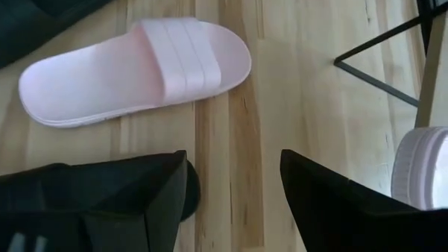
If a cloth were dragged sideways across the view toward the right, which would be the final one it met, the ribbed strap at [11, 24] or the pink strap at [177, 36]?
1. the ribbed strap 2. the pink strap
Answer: 2
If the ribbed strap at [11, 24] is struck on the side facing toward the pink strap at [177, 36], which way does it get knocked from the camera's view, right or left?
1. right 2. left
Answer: 2
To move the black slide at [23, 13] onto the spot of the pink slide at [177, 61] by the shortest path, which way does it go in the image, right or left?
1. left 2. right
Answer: 2
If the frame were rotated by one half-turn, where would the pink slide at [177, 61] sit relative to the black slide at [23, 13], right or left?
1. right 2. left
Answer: 2
